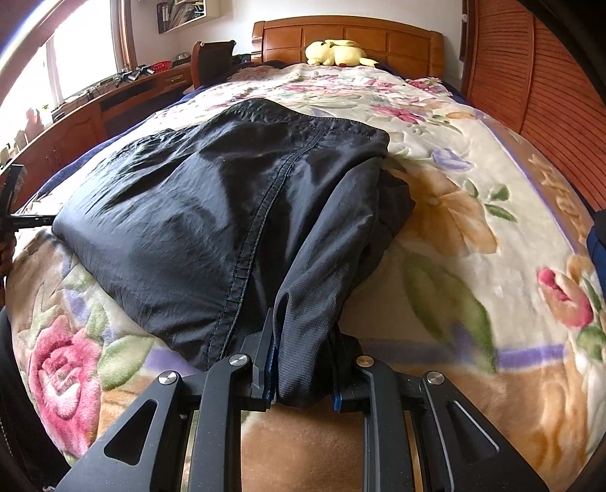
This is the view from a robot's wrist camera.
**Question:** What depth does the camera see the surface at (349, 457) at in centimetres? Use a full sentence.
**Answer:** The depth of the surface at (349, 457) is 9 cm.

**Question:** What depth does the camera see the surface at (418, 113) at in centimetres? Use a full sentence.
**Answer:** The depth of the surface at (418, 113) is 56 cm.

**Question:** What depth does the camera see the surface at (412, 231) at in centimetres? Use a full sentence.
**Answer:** The depth of the surface at (412, 231) is 20 cm.

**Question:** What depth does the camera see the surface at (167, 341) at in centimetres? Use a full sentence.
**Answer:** The depth of the surface at (167, 341) is 13 cm.

